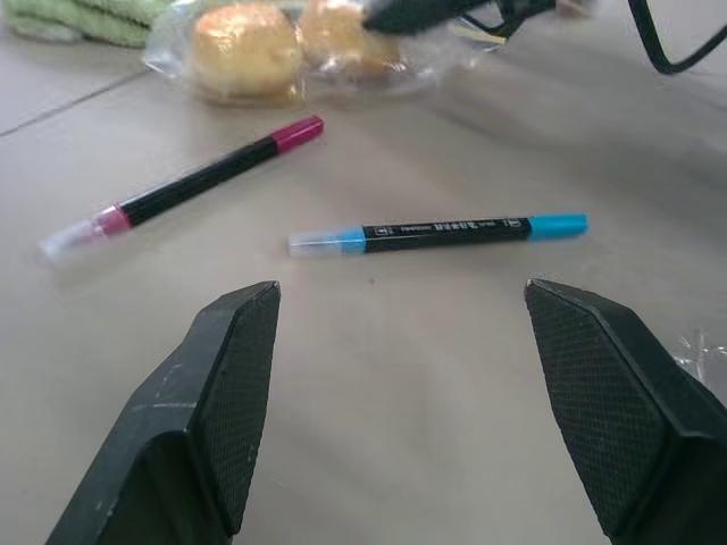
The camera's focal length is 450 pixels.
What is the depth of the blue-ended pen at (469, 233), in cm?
21.1
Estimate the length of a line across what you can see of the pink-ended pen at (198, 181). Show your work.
Actual size ≈ 14.1 cm
Endpoints: (44, 252), (322, 126)
Apparent size = √((322 − 44)² + (252 − 126)²) = 305 px
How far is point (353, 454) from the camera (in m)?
0.140
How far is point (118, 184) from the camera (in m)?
0.204
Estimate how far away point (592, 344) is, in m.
0.075
